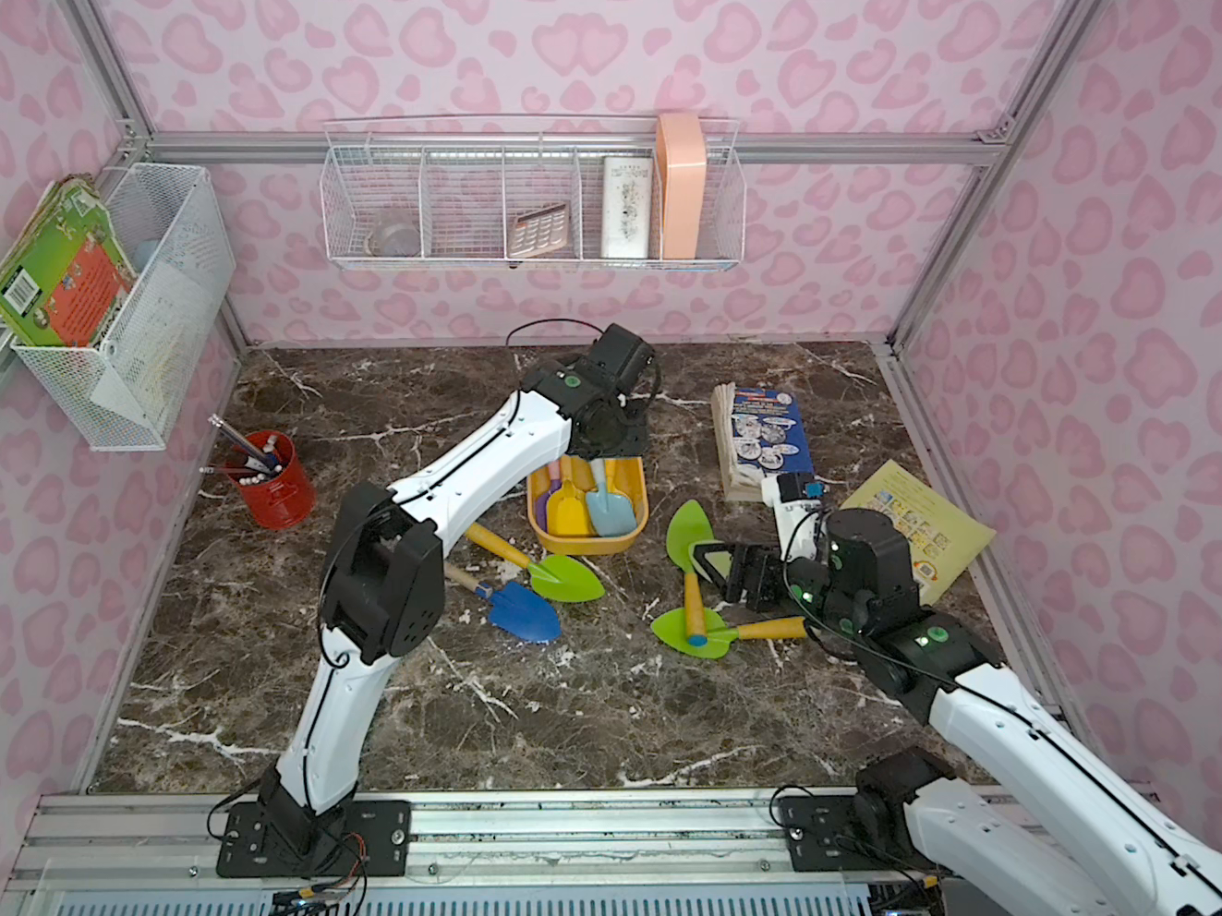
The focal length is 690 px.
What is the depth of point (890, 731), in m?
0.822
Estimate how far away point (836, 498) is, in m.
1.030
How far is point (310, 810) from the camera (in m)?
0.629
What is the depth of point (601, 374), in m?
0.719
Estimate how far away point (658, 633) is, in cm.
87.7
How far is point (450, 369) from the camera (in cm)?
120.8
